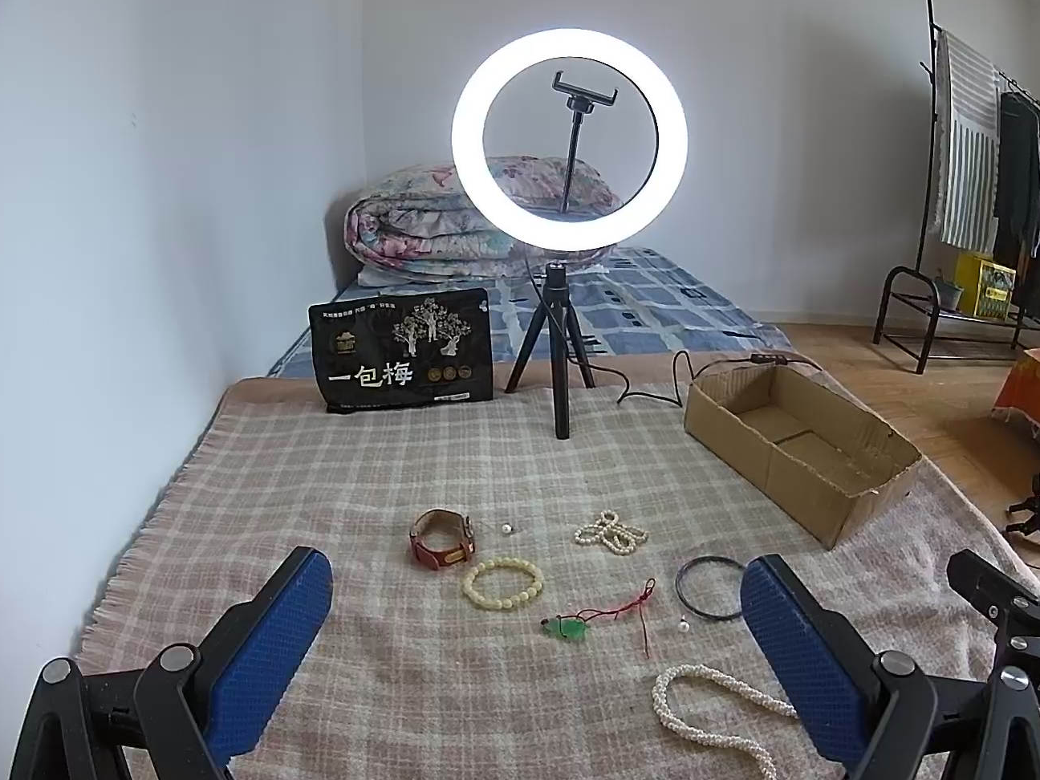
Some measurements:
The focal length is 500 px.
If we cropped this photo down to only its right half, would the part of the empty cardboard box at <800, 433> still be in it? yes
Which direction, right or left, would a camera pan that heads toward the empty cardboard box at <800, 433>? right
